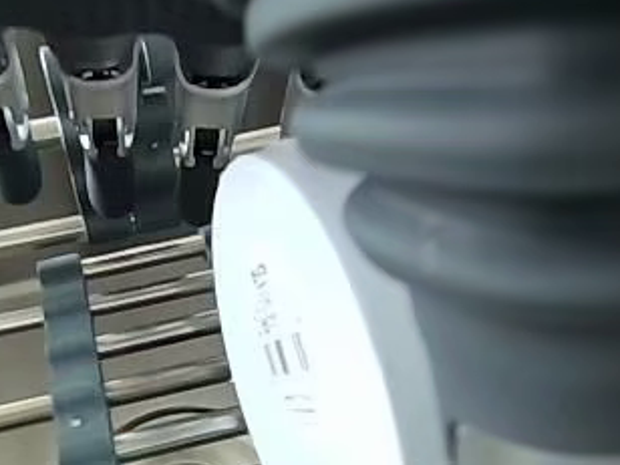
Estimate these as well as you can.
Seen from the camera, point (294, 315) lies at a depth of 9.6 cm.
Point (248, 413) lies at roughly 13.9 cm from the camera.
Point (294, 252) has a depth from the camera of 9.2 cm.
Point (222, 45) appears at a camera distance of 11.8 cm.
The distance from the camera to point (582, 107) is 4.7 cm.
